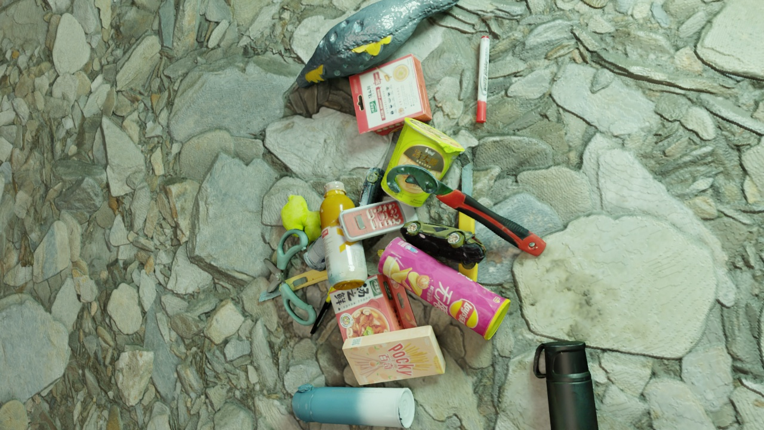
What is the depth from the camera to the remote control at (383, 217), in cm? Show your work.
Opposite edges: (342, 229), (414, 208)
True span parallel to the image plane ~ 12.8 cm
Span in pixels = sqrt((414 - 342)**2 + (229 - 208)**2) = 75 px
Focal length ~ 550 px
Depth = focal length * true span / span in pixels = 550 * 12.8 / 75 = 93.9 cm
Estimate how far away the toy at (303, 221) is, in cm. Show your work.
Opposite edges: (281, 208), (321, 230)
True span parallel to the image plane ~ 8.6 cm
Span in pixels = sqrt((321 - 281)**2 + (230 - 208)**2) = 46 px
Depth = focal length * true span / span in pixels = 550 * 8.6 / 46 = 102.8 cm
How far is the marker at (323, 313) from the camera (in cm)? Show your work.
Opposite edges: (333, 287), (311, 335)
True span parallel to the image plane ~ 9.8 cm
Span in pixels = sqrt((333 - 311)**2 + (335 - 287)**2) = 53 px
Depth = focal length * true span / span in pixels = 550 * 9.8 / 53 = 101.7 cm
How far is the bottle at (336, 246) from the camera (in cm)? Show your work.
Opposite edges: (332, 181), (350, 289)
True span parallel to the image plane ~ 19.0 cm
Span in pixels = sqrt((350 - 332)**2 + (289 - 181)**2) = 109 px
Depth = focal length * true span / span in pixels = 550 * 19.0 / 109 = 95.9 cm
